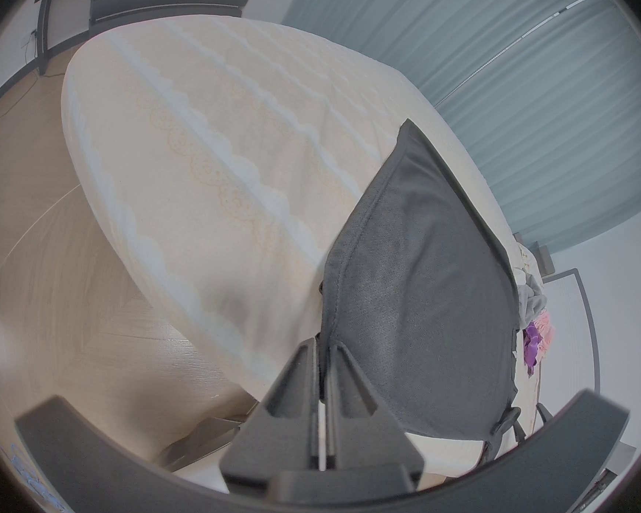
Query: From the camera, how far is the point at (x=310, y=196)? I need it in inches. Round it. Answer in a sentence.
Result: In this image, the depth of the point at (x=310, y=196) is roughly 5 in.
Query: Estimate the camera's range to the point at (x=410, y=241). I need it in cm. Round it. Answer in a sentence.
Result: In camera coordinates, the point at (x=410, y=241) has a depth of 17 cm.
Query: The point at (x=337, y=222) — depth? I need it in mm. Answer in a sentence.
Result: The z-distance from the camera to the point at (x=337, y=222) is 141 mm.
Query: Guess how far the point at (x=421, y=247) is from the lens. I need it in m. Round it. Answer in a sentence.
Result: The point at (x=421, y=247) lies at roughly 0.18 m from the camera.
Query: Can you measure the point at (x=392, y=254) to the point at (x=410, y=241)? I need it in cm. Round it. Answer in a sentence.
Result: The direct distance between the point at (x=392, y=254) and the point at (x=410, y=241) works out to 3 cm.
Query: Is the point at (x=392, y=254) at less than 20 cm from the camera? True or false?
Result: True
